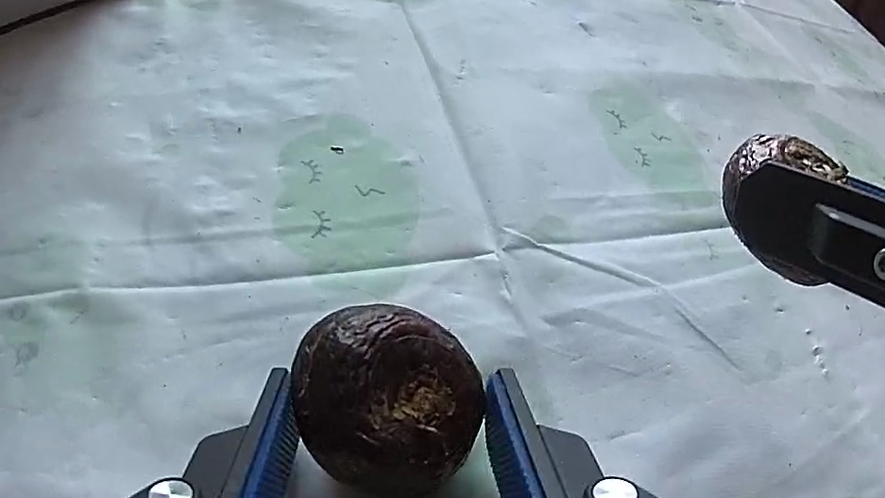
Give me the width of the dark brown round fruit at [385, 390], please. Answer in inches. Just the number. 1.5
In this picture, how far from the camera is the dark brown round fruit at [385, 390], in inches? Just the number. 4.2
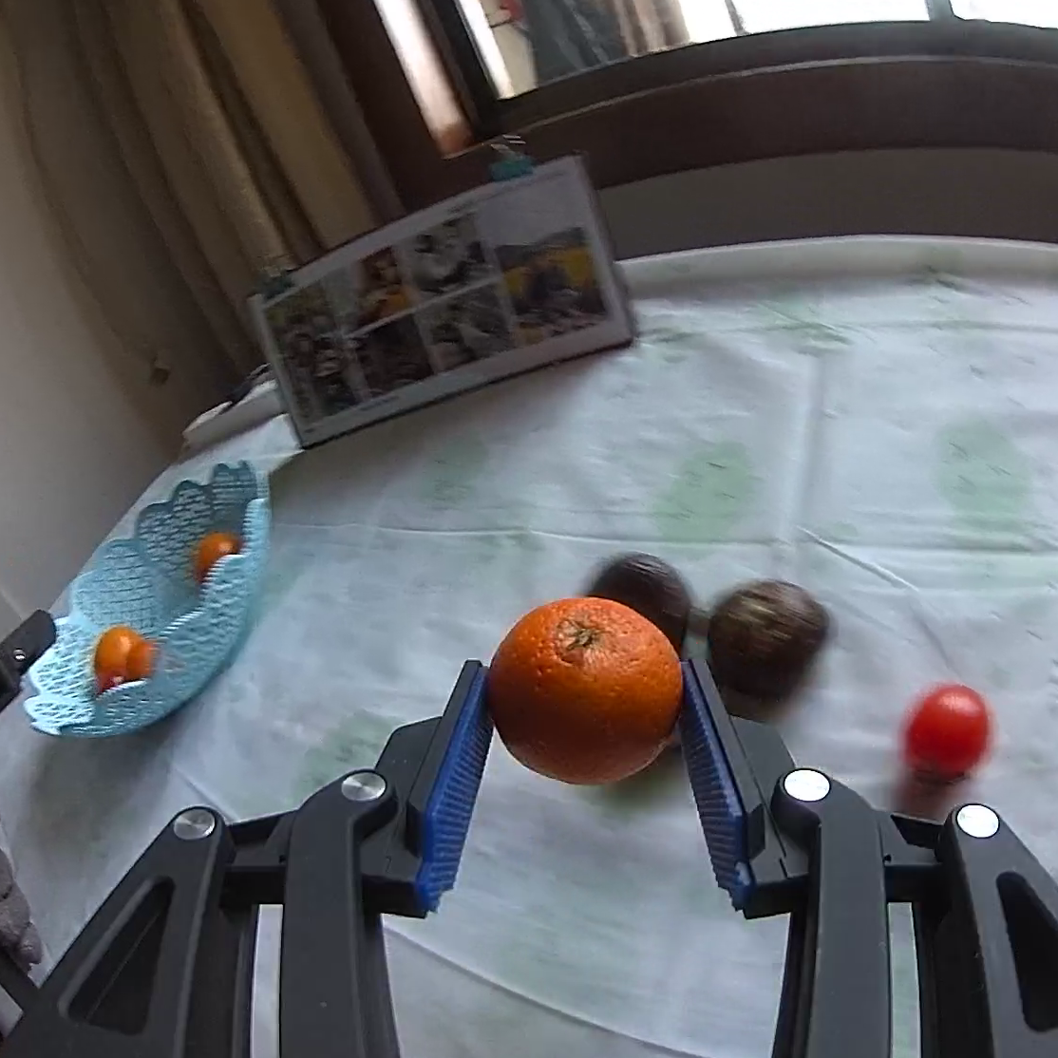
Give me the width of the small round fruit at [587, 686], please. Answer in inches. Just the number. 1.5
In this picture, how far from the camera is the small round fruit at [587, 686], in inches? Just the number. 4.0
